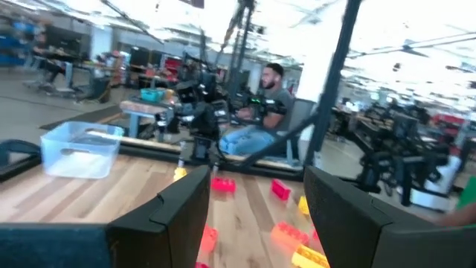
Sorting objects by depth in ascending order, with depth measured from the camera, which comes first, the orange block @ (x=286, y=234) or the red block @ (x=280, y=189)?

the orange block

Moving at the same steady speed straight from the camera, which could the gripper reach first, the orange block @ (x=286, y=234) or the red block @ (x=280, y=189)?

the orange block

